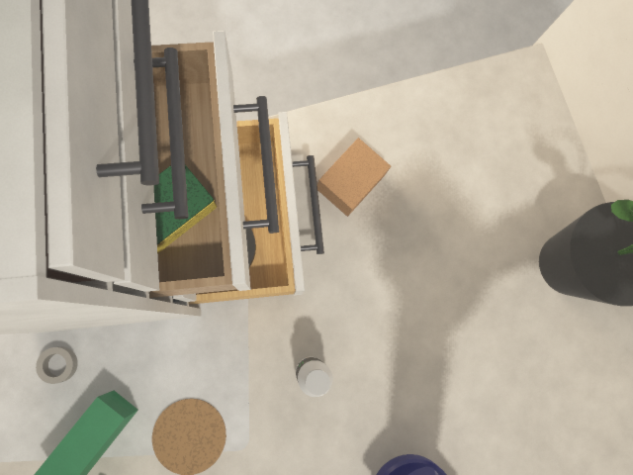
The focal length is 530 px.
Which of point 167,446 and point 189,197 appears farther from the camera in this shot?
point 167,446

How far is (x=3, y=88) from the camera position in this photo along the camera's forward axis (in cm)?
26.2

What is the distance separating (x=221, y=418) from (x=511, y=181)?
0.58 meters

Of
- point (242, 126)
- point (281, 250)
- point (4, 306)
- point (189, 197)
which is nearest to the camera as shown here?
point (4, 306)

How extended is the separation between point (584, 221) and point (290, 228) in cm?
39.7

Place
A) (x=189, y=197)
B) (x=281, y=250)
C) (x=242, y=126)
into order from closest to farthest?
(x=189, y=197) → (x=242, y=126) → (x=281, y=250)

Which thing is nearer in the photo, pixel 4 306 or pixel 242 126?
pixel 4 306

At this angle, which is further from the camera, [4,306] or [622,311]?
[622,311]

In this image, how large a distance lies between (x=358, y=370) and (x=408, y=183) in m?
0.30

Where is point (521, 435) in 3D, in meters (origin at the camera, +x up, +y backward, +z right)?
(-0.296, -0.787, 0.306)

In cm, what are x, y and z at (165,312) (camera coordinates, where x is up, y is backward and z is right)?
(-7.5, -53.0, -15.1)

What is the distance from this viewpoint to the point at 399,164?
84.2 centimetres

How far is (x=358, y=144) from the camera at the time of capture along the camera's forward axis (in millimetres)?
784

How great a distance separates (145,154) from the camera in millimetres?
316

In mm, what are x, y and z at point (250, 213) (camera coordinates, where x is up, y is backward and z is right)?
(37, -797, -99)

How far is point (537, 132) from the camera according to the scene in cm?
86.8

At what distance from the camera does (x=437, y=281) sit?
2.676 feet

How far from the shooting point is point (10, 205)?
25.3 centimetres

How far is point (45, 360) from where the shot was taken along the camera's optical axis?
74.4 centimetres

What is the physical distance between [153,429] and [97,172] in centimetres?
54.2

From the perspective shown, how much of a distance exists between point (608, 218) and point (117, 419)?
0.70m

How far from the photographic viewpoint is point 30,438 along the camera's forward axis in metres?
0.74

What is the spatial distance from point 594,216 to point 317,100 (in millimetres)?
1007
